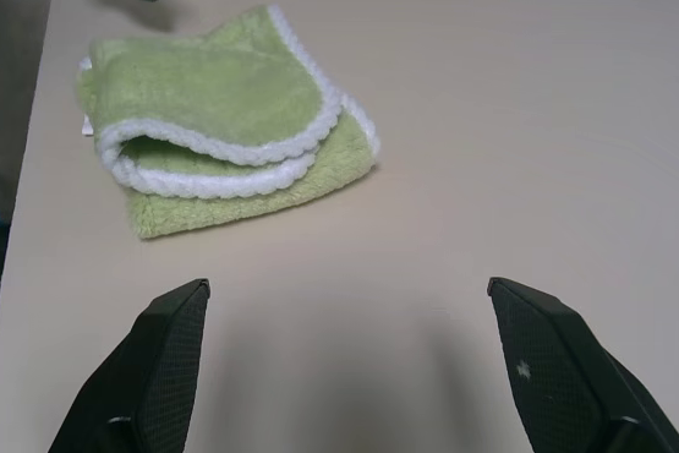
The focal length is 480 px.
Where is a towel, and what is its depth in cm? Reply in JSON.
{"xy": [220, 126], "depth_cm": 22.3}
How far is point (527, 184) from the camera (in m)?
0.25
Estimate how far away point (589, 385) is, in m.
0.08
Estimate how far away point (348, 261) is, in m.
0.22
